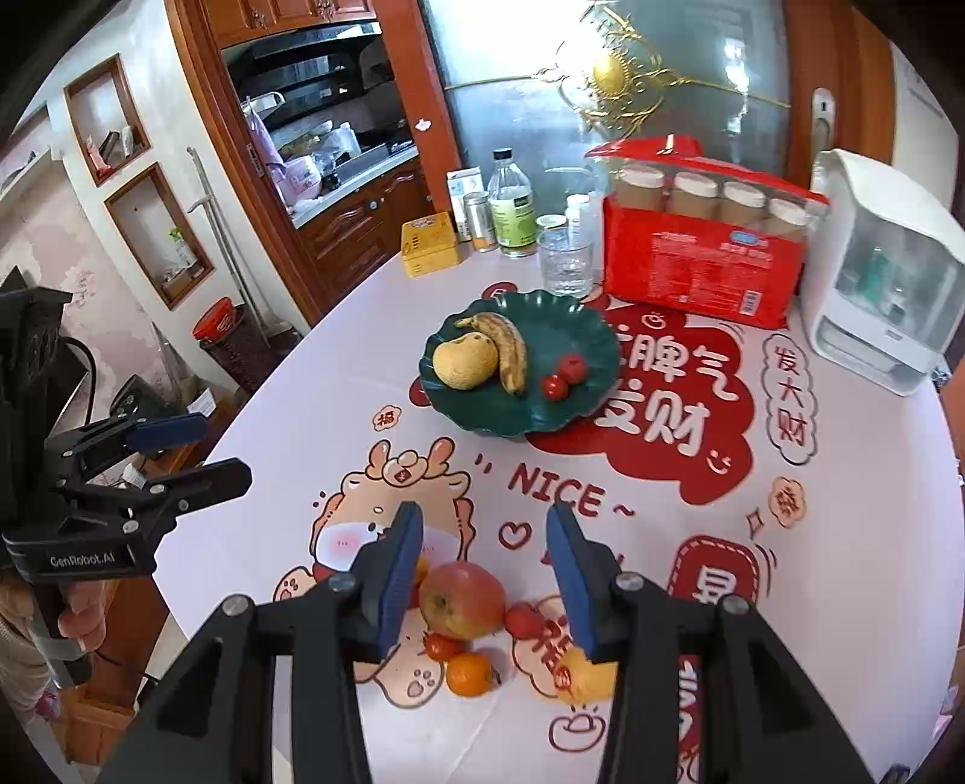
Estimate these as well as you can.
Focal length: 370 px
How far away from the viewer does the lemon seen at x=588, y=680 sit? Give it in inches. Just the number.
7.9

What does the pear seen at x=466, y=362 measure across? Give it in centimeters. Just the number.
7.5

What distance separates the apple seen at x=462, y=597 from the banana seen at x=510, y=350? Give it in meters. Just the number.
0.271

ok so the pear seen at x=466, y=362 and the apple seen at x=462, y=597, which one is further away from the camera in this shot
pear

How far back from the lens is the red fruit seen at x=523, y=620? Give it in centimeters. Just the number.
25.3

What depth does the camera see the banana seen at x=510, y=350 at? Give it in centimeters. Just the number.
41.5

